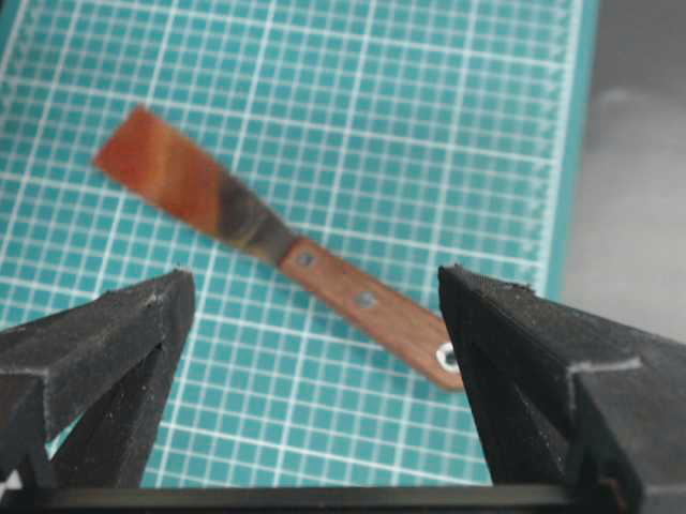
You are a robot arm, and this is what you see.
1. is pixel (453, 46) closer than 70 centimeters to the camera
Yes
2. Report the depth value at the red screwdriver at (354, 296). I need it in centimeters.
30.4
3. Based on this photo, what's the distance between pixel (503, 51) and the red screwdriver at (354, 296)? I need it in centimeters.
15.4
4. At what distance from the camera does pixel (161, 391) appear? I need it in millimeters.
141
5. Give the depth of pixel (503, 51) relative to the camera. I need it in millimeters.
352
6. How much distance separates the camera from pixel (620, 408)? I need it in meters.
0.077
